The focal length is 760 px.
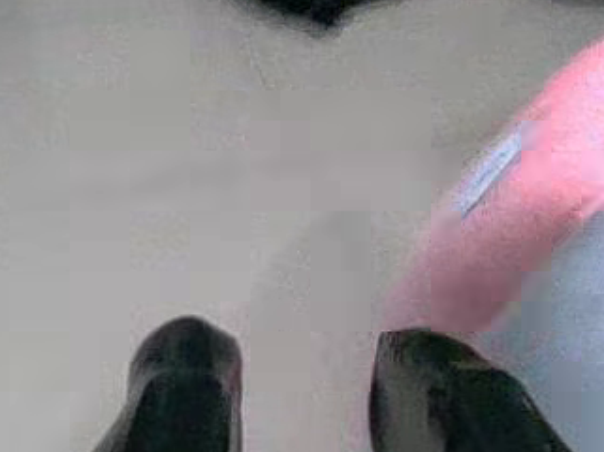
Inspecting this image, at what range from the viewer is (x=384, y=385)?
0.314 feet

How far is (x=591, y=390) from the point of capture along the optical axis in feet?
1.124

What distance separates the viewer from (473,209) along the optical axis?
51.8 centimetres

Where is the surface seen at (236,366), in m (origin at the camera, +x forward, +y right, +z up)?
(0.092, -0.008, -0.017)

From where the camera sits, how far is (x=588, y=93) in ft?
1.765

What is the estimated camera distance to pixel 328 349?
0.814 metres

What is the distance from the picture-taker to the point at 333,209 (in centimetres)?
98.3

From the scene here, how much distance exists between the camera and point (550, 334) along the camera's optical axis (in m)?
0.369

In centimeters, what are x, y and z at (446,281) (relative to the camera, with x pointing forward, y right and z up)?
(54.3, 10.2, -4.1)

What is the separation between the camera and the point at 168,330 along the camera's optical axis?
9.4cm

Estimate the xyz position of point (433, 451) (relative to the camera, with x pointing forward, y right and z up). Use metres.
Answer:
(0.073, 0.013, -0.022)

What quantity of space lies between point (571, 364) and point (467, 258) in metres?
0.171

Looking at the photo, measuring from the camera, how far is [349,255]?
3.029ft
